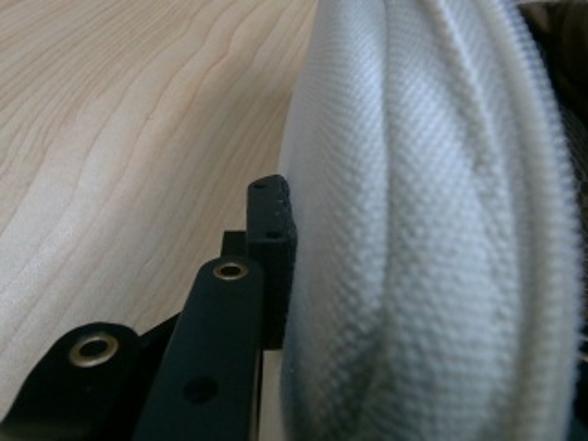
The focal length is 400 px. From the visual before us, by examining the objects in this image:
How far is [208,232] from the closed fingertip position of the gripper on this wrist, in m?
0.065

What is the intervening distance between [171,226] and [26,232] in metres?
0.052

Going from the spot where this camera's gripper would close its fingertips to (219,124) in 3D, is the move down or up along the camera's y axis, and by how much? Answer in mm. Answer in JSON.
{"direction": "up", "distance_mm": 51}

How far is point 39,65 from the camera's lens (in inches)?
7.19

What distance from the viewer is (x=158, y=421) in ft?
0.155

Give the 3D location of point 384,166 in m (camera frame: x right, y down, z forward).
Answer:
(0.016, -0.010, 0.071)

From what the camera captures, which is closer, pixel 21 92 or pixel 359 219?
pixel 359 219

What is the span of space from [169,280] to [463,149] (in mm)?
115

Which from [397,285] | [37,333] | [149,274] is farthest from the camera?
[149,274]

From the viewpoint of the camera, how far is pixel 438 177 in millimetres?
67

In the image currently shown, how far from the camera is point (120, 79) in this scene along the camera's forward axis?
7.65 inches

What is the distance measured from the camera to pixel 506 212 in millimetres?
65

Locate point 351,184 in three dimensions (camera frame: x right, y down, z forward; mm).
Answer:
(10, -6, 73)

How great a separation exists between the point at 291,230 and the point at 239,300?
27 millimetres

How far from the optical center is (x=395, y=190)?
0.225 feet

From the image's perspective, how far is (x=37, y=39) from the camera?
19.1 centimetres

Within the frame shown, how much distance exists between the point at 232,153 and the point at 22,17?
0.131m

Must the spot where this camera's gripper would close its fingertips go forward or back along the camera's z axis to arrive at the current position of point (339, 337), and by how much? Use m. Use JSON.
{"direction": "back", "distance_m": 0.045}

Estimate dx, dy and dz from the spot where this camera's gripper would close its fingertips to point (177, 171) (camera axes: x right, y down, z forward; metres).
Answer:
(-0.055, -0.024, 0.064)

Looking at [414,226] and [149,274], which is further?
[149,274]

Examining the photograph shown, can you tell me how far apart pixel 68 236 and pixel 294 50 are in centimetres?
18.1

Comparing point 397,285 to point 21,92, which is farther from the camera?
point 21,92

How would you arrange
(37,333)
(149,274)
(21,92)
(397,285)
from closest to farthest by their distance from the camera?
1. (397,285)
2. (37,333)
3. (149,274)
4. (21,92)

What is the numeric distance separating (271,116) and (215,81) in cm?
3.6

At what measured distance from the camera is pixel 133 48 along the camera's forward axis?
209 millimetres

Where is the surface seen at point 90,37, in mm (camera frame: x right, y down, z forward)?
(-108, -97, 203)

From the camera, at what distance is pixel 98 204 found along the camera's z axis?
15.5 cm
